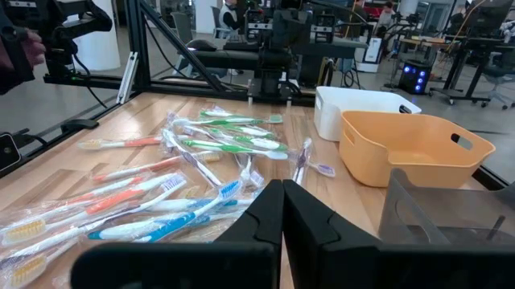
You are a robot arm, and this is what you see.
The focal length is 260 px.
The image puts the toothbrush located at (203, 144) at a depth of 0.441 m.
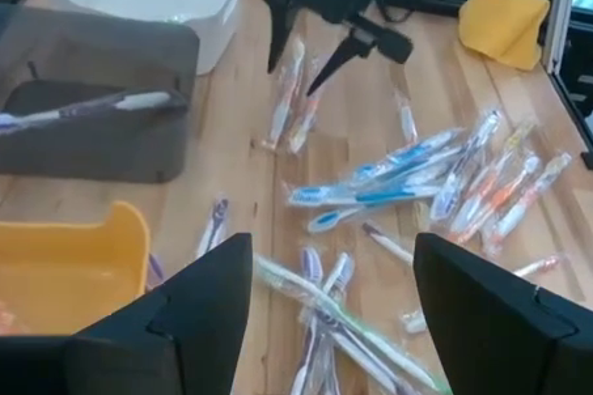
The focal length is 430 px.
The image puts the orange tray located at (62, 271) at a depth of 0.317 m.
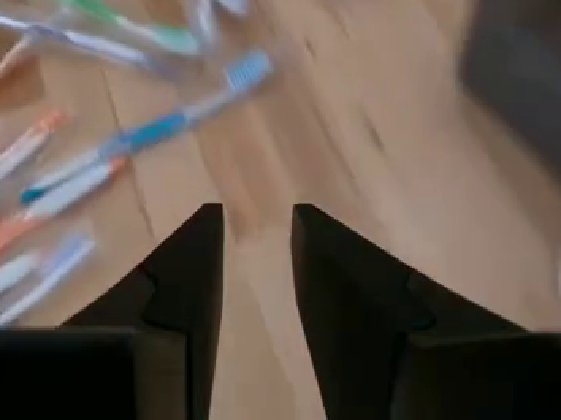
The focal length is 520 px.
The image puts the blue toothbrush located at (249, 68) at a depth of 0.345 m.
